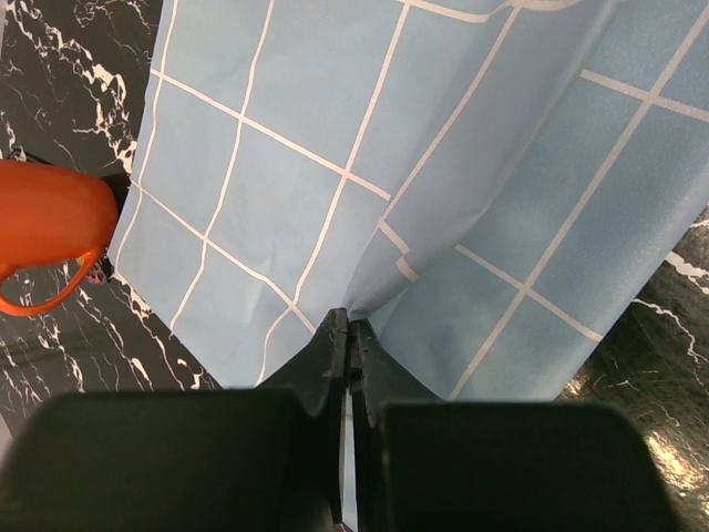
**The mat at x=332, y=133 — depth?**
around 221 mm

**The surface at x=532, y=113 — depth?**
around 167 mm

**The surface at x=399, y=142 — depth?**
around 201 mm

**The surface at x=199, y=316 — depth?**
around 301 mm

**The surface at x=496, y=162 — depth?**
around 177 mm

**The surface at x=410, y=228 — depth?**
around 189 mm

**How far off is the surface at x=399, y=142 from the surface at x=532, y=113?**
around 59 mm

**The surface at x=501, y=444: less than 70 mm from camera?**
yep

